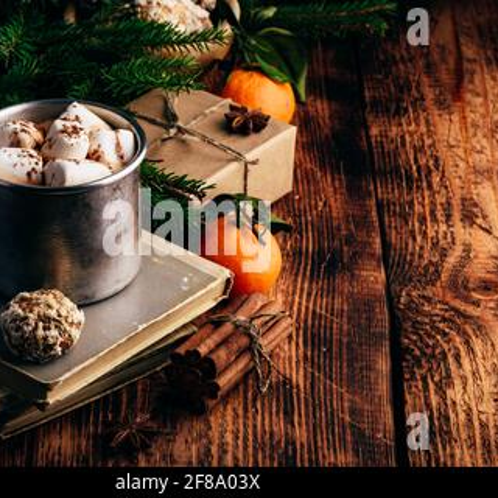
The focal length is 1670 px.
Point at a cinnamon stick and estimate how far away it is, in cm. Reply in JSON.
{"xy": [248, 358], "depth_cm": 85.1}
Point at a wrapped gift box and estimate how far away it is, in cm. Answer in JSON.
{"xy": [212, 156], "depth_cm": 95.2}
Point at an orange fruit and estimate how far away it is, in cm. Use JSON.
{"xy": [243, 254], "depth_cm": 89.7}
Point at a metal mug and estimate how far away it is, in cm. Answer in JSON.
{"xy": [49, 213], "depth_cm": 80.1}
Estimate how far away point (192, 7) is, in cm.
104.5
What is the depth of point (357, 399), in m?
0.844
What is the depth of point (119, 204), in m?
0.816
